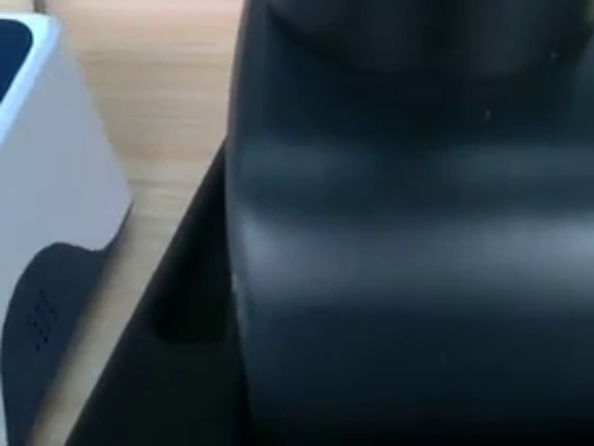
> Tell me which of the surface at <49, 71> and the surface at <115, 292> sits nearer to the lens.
the surface at <49, 71>
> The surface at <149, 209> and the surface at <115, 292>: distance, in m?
0.035 m
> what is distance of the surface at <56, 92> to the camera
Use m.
0.159 m
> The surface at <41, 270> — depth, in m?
0.155 m
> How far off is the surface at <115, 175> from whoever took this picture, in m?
0.190 m
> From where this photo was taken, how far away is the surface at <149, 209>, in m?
0.222 m
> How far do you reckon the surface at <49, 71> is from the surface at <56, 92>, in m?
0.005 m
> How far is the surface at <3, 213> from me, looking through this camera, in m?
0.142 m
